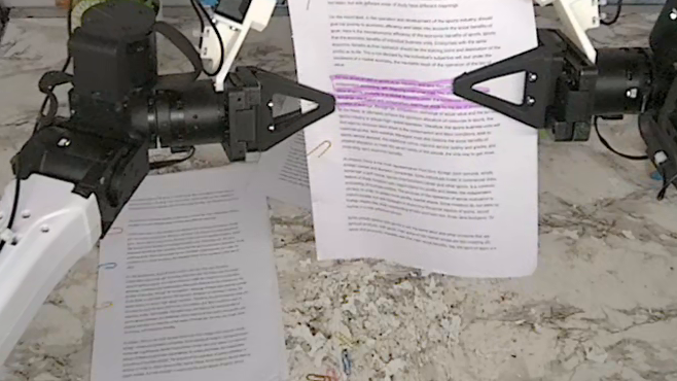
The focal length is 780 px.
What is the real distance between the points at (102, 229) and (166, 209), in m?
0.44
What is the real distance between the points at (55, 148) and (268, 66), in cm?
60.4
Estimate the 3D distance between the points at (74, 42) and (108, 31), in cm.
2.6
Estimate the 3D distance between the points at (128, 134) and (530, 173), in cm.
34.3
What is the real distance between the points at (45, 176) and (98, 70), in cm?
8.6
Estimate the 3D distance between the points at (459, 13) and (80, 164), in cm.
31.6
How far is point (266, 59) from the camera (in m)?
1.18
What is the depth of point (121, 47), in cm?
58.0
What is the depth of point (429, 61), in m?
0.65
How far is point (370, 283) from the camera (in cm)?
94.4
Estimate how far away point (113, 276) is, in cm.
94.7
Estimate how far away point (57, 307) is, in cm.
92.4
